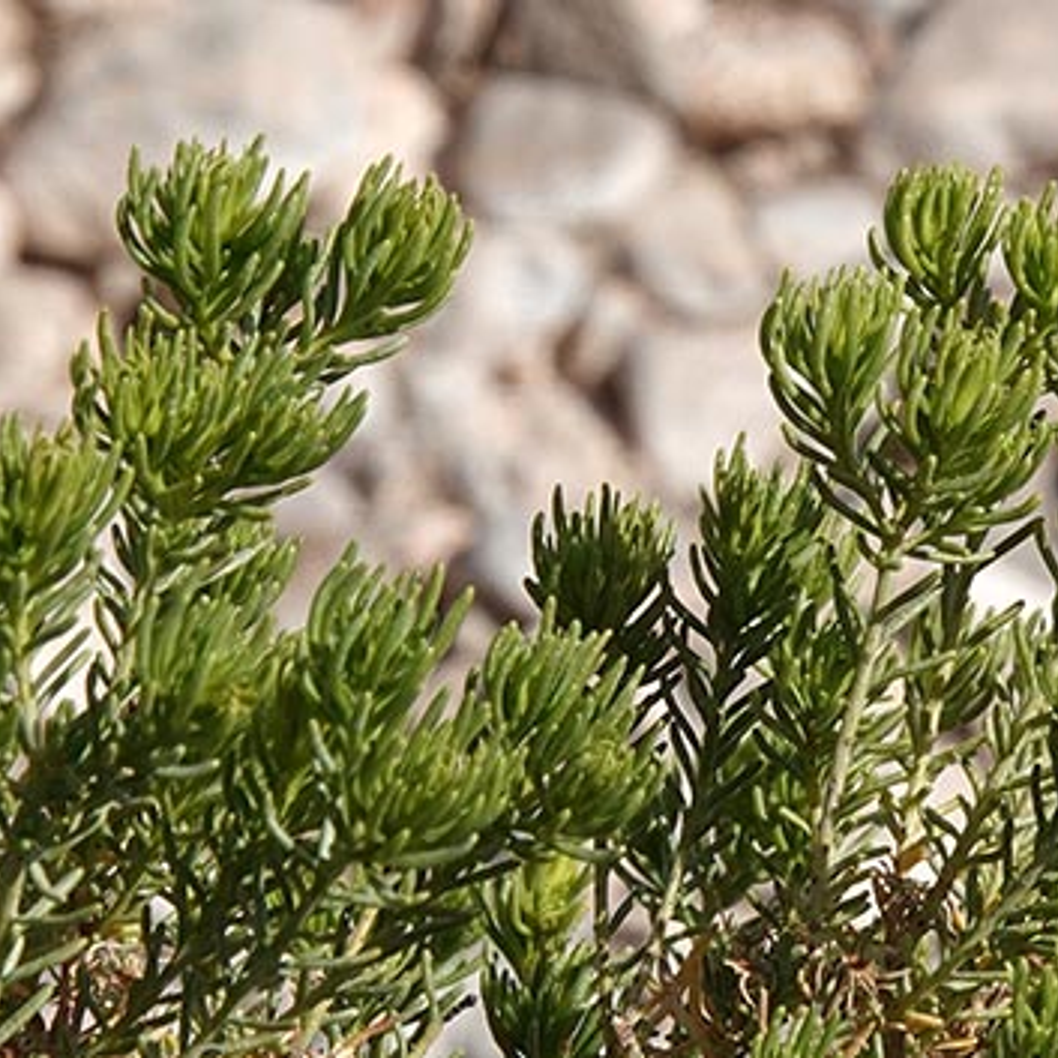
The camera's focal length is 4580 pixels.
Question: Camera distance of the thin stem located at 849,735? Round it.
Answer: 63 cm.

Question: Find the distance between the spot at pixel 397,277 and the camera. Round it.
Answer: 63 cm.

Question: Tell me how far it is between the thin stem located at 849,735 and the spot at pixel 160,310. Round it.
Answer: 11 cm.

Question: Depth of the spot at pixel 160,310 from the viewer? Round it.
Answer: 63 cm.

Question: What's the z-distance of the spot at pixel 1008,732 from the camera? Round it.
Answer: 64 cm.

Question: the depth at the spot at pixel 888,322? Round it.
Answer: 62 cm.

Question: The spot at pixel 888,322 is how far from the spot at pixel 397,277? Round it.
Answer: 7 cm.

